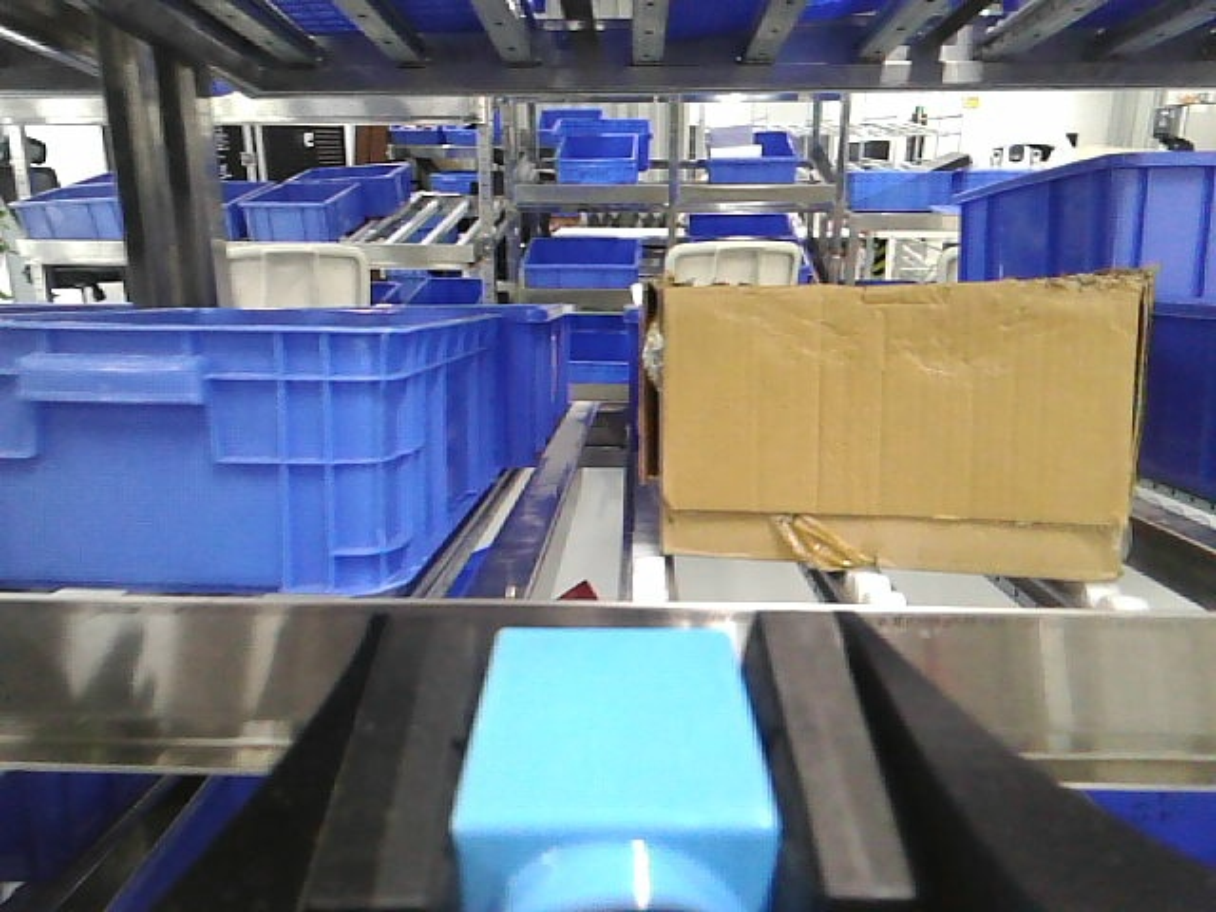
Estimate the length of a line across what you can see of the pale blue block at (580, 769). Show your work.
Actual size ~ 2.8 cm
Edges: (462, 769), (768, 769)
Size in the image = 768 - 462 = 306 px
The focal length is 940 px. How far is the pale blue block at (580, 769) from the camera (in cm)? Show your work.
Depth = focal length * actual size / size in the image = 940 * 2.8 / 306 = 8.6 cm
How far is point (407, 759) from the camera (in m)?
0.09
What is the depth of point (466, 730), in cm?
9.1
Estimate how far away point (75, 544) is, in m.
0.57
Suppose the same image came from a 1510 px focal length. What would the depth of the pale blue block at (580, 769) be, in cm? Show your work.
Depth = focal length * actual size / size in the image = 1510 * 2.8 / 306 = 13.8 cm
